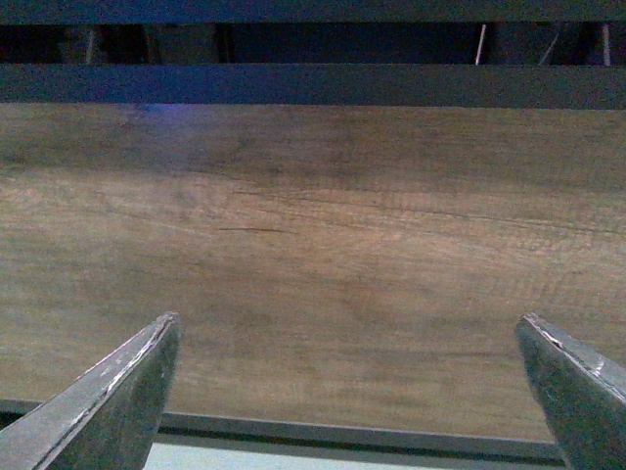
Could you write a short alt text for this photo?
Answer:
A brown wood-grain surface seen between two gripper fingers, with dark horizontal bars along the top.
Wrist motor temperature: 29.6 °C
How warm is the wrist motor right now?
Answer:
29.6 °C
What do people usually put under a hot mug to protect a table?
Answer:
A coaster
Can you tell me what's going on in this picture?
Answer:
A gripper's two fingers reach in from the lower corners in front of a bare, brown wood-grain surface, with dark bars across the top and a pale strip along the bottom.
Give the depth of the wood panel seen at (313, 255) relative to the camera.
Answer:
14.8 inches.
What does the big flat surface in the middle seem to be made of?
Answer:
It looks like wood, or a material with a wood-grain finish.
